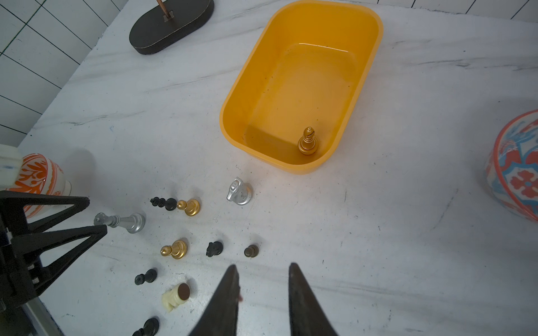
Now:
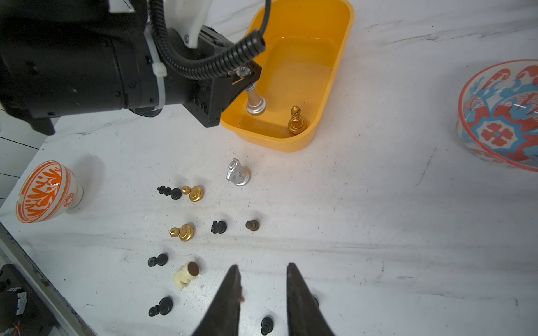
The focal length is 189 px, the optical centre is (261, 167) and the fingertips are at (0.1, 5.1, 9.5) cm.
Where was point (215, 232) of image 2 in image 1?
[210, 254]
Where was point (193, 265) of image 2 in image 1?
[184, 288]
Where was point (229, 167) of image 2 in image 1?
[231, 187]
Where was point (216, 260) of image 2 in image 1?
[209, 283]
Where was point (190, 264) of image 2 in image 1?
[180, 286]
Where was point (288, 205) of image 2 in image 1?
[292, 233]
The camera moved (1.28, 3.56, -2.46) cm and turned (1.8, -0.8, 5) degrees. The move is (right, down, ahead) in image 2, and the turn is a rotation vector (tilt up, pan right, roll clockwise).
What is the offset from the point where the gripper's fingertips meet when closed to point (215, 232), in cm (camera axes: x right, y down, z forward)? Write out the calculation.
In image 1: (210, 254)
Lens distortion: small
Corrected for the turn = (210, 254) rotated by (-1.8, 0.8, -5) degrees = (220, 265)
Disparity in y = 265 - 232 = 33 px
Pixels from centre = 265 - 167 = 98 px
Depth = (focal length · move down - pixels from centre · move ahead) / disparity = (189 · 3.56 - 98 · (-2.46)) / 33 = (672.84 - (-241.08)) / 33 = 913.92 / 33 = 27.7 cm
Right of the camera ≈ -6.7 cm
Down from the camera ≈ 8.8 cm
Offset = (right, down, depth) - fingertips = (-6.7, 8.8, 27.7) - (0.1, 5.1, 9.5) = (-6.8, 3.7, 18.2) cm
Would the fingertips close on that exact spot? no
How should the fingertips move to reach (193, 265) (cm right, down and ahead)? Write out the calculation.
In image 1: (184, 288)
Lens distortion: small
Corrected for the turn = (184, 288) rotated by (-1.8, 0.8, -5) degrees = (197, 302)
Disparity in y = 302 - 265 = 37 px
Pixels from centre = 302 - 167 = 135 px
Depth = (focal length · move down - pixels from centre · move ahead) / disparity = (189 · 3.56 - 135 · (-2.46)) / 37 = (672.84 - (-332.1)) / 37 = 1004.94 / 37 = 27.2 cm
Right of the camera ≈ -9.8 cm
Down from the camera ≈ 13.2 cm
Offset = (right, down, depth) - fingertips = (-9.8, 13.2, 27.2) - (0.1, 5.1, 9.5) = (-9.9, 8.1, 17.7) cm
Would the fingertips close on that exact spot? no
